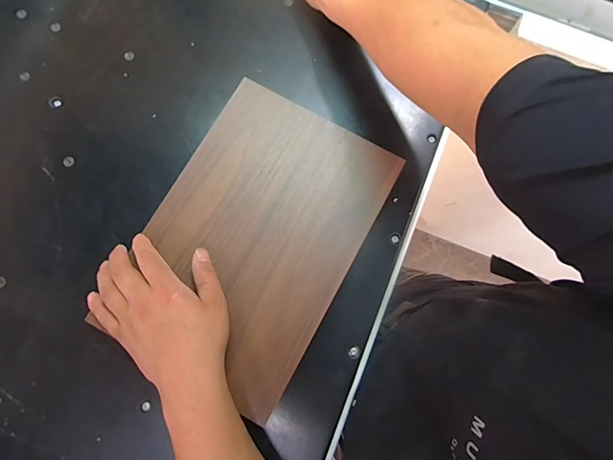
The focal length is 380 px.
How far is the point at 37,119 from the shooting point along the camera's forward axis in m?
0.428

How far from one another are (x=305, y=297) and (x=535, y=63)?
265mm

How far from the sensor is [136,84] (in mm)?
439

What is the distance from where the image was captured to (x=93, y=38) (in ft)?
1.467

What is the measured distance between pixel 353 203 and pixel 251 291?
13.9 cm

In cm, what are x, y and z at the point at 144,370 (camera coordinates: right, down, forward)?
(-14.3, 12.4, 33.7)

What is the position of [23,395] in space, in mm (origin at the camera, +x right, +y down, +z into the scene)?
(-276, 162, 373)

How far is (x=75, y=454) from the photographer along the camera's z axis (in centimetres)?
36.2

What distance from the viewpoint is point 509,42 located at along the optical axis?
9.53 inches

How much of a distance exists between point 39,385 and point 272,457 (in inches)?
9.37

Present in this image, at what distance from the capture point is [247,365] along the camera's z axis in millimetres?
363

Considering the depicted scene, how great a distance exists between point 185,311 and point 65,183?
0.705 ft

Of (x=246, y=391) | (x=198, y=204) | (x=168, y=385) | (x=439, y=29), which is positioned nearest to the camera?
(x=439, y=29)

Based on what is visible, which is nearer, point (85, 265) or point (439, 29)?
point (439, 29)

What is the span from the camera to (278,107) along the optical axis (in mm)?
417

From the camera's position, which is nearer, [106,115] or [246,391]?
[246,391]

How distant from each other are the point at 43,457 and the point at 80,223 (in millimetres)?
226

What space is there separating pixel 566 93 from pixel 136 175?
39.2 cm

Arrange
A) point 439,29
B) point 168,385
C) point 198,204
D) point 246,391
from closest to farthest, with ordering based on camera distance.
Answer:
1. point 439,29
2. point 168,385
3. point 246,391
4. point 198,204

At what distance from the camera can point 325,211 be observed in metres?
0.398

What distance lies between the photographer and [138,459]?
365 millimetres

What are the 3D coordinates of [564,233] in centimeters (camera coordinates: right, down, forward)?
(14.5, 0.2, 21.5)

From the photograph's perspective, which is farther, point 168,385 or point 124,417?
point 124,417
